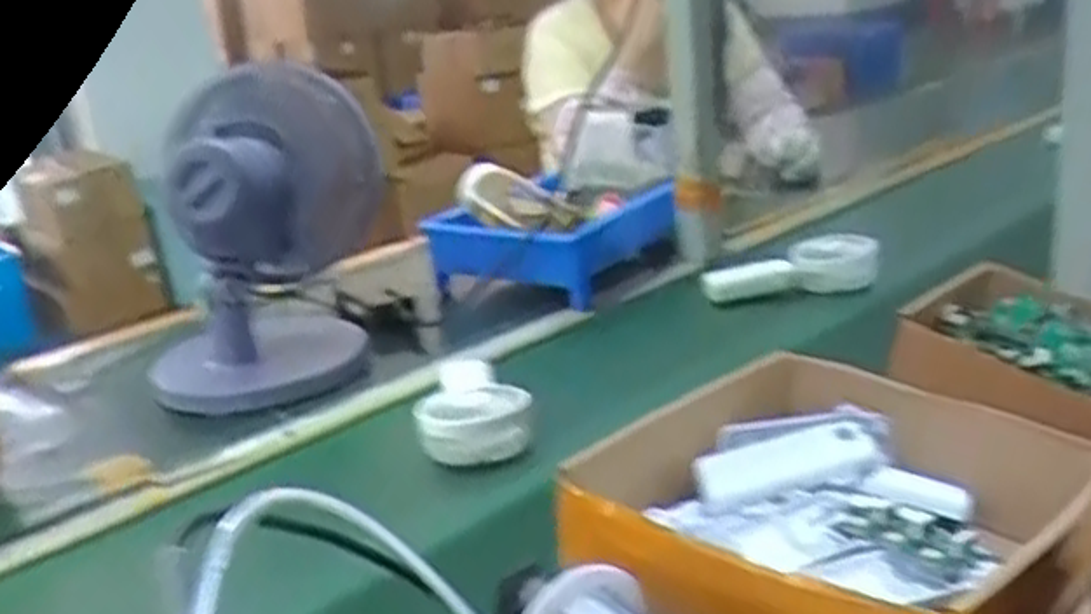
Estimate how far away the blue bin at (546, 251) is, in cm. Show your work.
Edges: (432, 264), (672, 234)
True span ≈ 27.8 cm
Span in pixels = √((672 - 432)² + (264 - 234)²) = 242 px
Focal length ≈ 1090 px
Distance = focal length · true span / span in pixels = 1090 · 27.8 / 242 = 125.2 cm
